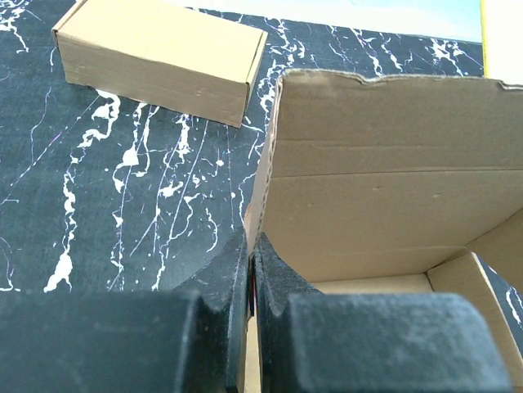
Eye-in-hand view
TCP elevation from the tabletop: 107 mm
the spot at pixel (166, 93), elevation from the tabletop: 18 mm
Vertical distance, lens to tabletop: 243 mm
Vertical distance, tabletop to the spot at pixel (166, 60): 50 mm
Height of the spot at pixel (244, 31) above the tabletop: 51 mm
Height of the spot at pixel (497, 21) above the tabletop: 105 mm
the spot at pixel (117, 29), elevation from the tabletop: 51 mm
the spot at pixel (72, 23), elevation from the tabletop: 51 mm
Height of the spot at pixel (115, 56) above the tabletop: 43 mm
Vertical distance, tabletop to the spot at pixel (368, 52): 0 mm
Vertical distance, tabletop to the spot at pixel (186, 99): 17 mm
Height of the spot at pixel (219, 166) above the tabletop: 0 mm
